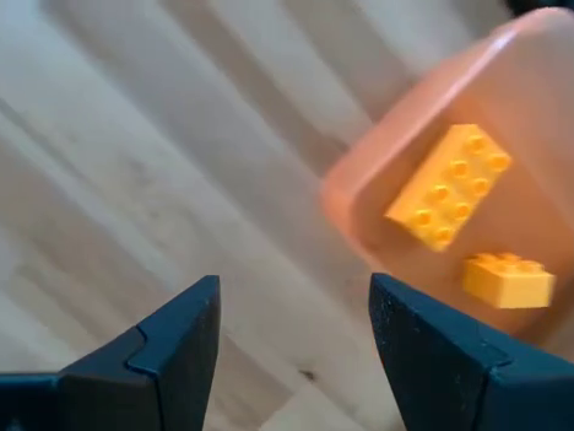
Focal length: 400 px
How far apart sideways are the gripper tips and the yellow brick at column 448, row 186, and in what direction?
3.5 in right

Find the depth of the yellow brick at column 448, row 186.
8.3 in

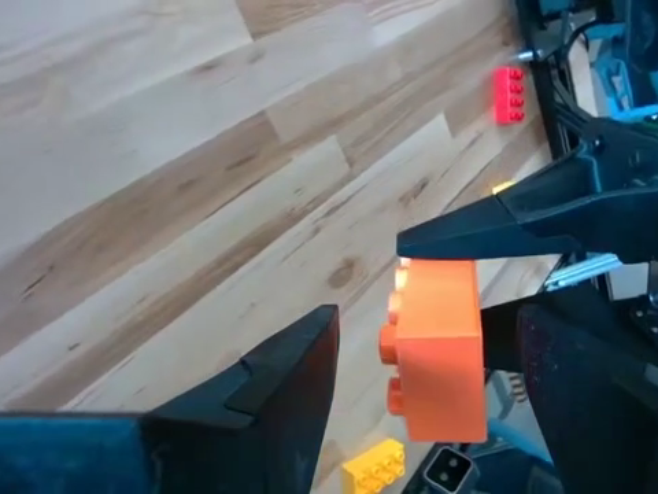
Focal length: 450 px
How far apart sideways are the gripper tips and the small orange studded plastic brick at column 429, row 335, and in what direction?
0.1 in left

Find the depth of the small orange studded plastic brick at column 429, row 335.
3.9 in

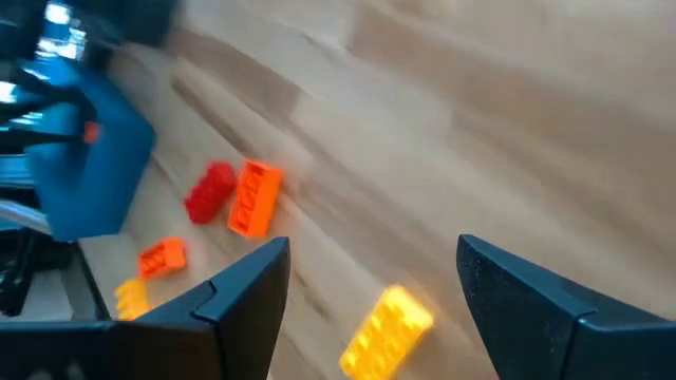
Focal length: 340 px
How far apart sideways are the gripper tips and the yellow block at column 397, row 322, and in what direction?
0.9 in right

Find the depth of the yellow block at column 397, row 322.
8.5 in

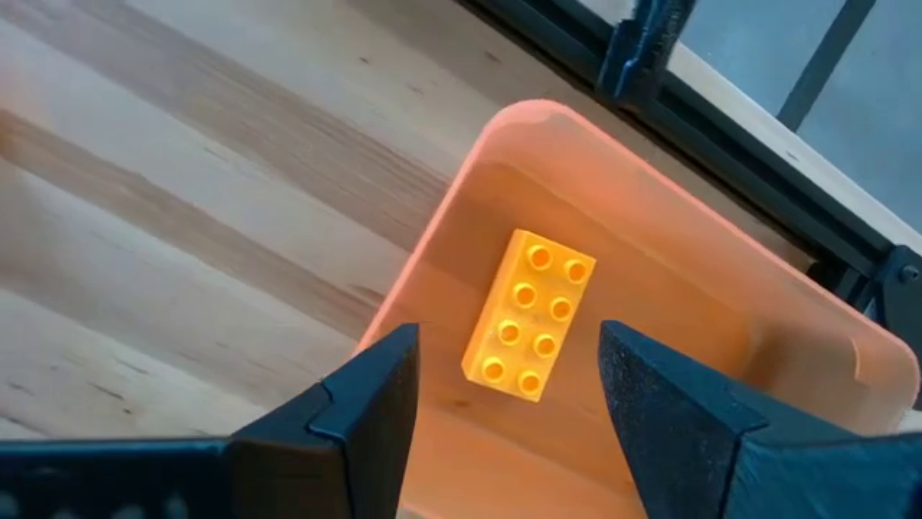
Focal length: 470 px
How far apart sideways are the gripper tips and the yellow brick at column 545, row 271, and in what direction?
0.7 in right

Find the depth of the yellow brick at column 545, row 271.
7.3 in

